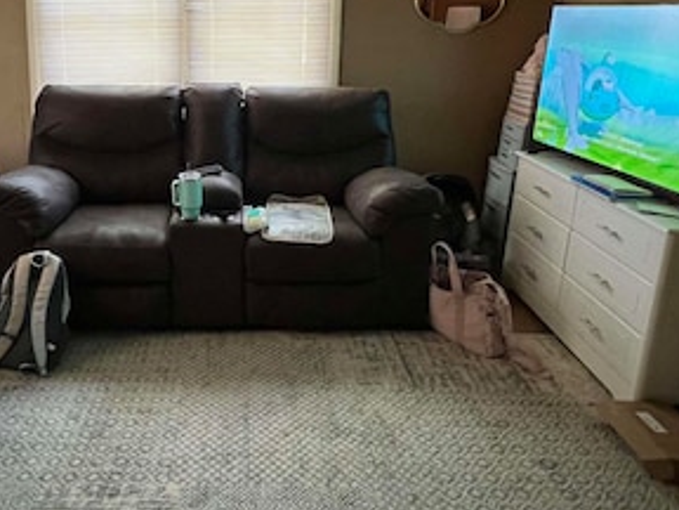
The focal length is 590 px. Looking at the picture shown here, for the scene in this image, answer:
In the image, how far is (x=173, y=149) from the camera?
2.87 meters

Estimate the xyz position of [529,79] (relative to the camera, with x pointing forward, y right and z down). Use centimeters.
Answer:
(319, 97, -96)

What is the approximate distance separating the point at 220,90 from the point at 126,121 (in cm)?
51

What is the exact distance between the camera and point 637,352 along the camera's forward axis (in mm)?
2311

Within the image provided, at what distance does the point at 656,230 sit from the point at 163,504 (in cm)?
176

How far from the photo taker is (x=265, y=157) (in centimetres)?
299

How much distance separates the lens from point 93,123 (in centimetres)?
275

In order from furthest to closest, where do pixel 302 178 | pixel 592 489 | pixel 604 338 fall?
pixel 302 178, pixel 604 338, pixel 592 489

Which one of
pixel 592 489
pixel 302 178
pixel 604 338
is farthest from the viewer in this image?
pixel 302 178

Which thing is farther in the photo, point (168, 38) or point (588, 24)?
point (168, 38)

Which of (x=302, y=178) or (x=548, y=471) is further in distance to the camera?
(x=302, y=178)

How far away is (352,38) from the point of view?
327 cm

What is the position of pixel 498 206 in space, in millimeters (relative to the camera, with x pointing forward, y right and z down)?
(3404, 825, -310)

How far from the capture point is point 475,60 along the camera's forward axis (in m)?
3.45

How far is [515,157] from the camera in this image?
3251 millimetres

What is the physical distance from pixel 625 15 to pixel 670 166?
2.09ft

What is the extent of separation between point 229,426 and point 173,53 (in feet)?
6.84

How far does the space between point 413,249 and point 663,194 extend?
3.05ft

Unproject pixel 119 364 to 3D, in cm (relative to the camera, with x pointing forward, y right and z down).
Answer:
(238, -90, 42)

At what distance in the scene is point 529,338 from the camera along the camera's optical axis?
9.41 ft

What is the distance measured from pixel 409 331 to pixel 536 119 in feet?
3.99

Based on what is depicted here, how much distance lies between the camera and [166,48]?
10.3 ft

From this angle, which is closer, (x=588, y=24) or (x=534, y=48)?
(x=588, y=24)
